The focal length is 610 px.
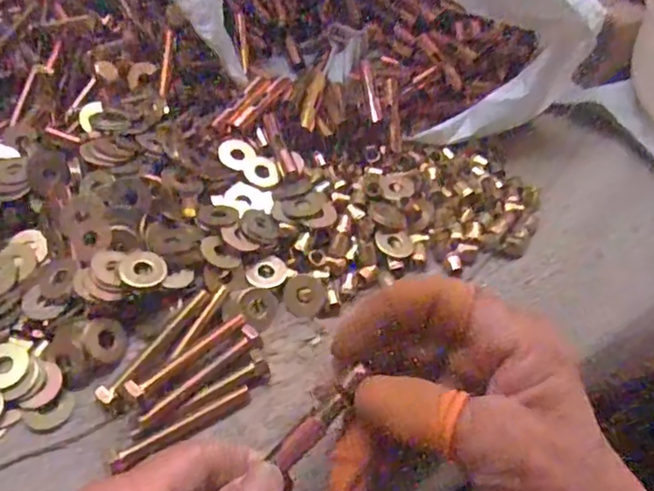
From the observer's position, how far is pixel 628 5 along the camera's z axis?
0.394 metres

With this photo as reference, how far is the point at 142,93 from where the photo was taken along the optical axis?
352mm

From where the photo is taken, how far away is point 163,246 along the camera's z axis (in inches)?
11.48

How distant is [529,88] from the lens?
0.351 meters

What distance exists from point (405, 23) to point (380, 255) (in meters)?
0.175

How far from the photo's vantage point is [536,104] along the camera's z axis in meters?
0.356

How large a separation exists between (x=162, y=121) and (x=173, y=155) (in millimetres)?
25

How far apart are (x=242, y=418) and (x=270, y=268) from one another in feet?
0.252

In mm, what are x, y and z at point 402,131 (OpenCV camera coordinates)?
(46, -69, 372)

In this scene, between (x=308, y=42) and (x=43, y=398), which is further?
(x=308, y=42)

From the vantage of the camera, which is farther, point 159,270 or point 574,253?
point 574,253

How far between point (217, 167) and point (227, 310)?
84 mm

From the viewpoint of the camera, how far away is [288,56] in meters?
0.403

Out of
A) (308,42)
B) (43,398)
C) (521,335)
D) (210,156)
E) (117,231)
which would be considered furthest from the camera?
(308,42)

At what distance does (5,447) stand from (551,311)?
257 mm

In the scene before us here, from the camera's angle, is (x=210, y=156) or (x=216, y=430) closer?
(x=216, y=430)

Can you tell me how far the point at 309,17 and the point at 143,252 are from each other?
0.716ft

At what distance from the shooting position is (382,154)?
0.368 m

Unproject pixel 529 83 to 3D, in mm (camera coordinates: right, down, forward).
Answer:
(116, -93, 351)

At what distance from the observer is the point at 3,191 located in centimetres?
31.5

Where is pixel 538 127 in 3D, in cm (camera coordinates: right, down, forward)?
(13.3, -7.4, 38.6)

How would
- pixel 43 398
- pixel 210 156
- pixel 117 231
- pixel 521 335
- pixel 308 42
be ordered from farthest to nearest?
pixel 308 42, pixel 210 156, pixel 117 231, pixel 43 398, pixel 521 335

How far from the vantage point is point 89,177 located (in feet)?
1.014
